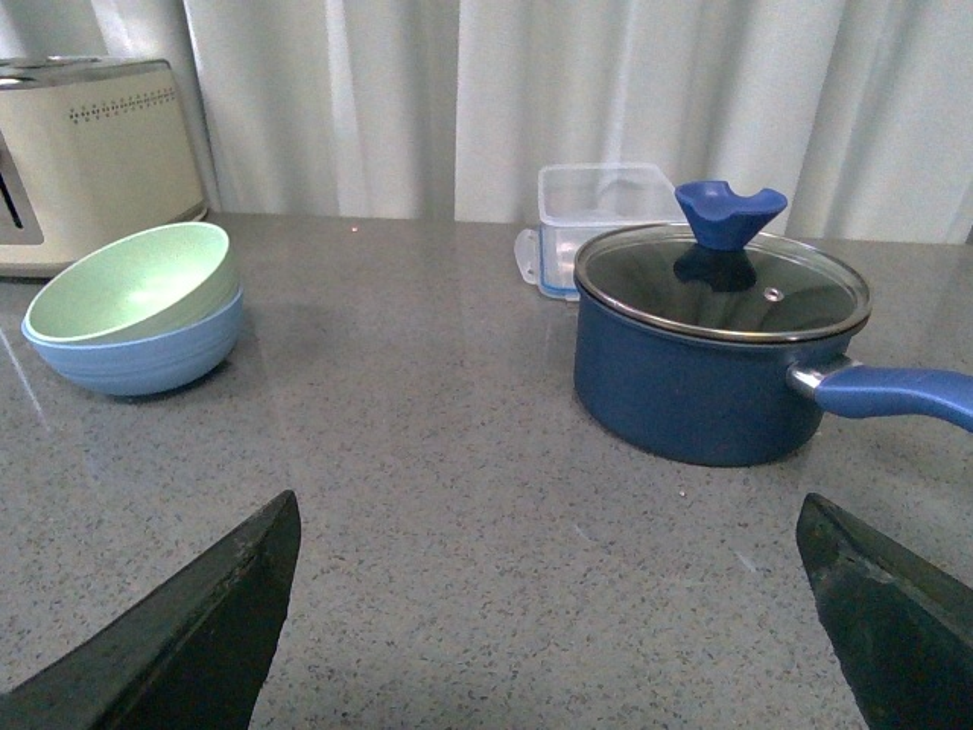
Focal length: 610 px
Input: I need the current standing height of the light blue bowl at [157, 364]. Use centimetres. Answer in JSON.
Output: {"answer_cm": 5.2}
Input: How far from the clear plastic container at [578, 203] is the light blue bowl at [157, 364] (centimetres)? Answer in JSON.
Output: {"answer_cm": 49.4}
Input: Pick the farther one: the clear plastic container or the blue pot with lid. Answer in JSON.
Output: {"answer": "clear plastic container"}
